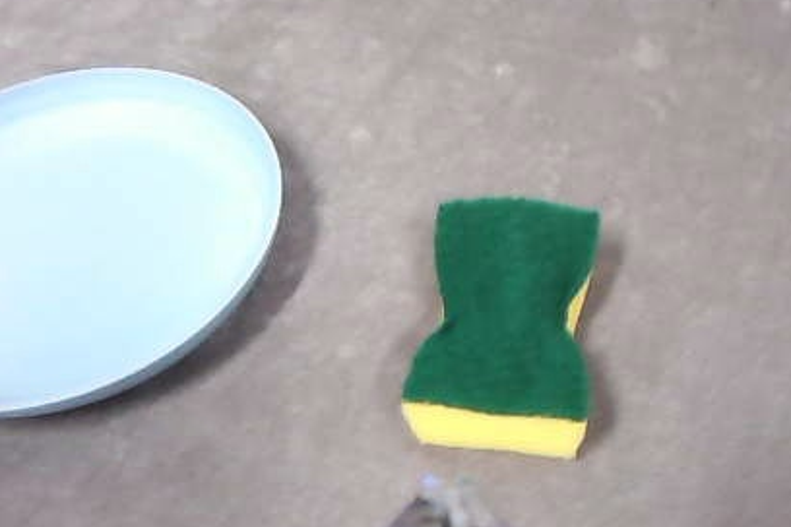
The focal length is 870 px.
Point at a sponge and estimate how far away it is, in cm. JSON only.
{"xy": [499, 376], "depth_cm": 31.4}
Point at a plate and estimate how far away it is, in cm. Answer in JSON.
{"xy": [51, 245], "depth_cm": 40.1}
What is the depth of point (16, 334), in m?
0.371
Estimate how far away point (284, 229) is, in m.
0.409
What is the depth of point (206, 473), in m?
0.337
